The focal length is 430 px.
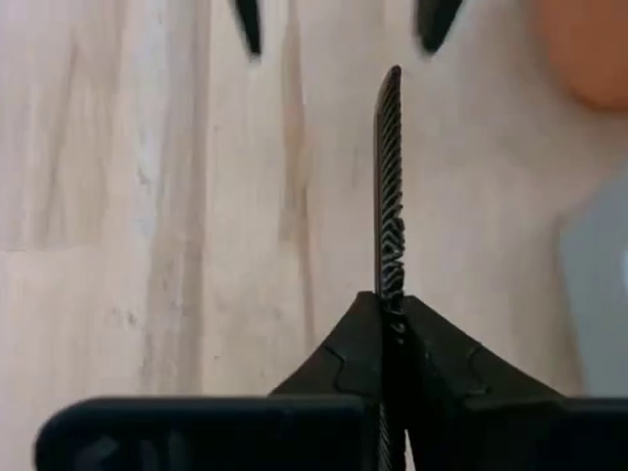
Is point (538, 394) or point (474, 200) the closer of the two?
point (538, 394)

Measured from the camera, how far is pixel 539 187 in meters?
0.20

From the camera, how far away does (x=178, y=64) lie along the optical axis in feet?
0.84

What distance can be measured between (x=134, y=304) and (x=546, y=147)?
0.23 m

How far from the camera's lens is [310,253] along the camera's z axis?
21.0cm

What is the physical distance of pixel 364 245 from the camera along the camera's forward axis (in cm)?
20.7

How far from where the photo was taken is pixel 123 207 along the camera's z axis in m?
0.23

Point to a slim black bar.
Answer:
(389,183)

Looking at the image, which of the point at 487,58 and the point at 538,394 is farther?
the point at 487,58

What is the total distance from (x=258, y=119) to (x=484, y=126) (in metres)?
0.12

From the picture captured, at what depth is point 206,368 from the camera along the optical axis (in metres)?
0.20

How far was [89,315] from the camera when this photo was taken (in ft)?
0.72

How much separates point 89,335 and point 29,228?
0.246 ft

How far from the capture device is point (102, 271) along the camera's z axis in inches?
8.87

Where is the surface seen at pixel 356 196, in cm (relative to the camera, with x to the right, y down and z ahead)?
(2.2, -2.0, 21.5)

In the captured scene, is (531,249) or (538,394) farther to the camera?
(531,249)

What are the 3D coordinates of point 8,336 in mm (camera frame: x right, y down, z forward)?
(-160, 53, 224)

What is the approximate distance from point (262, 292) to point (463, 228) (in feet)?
0.34
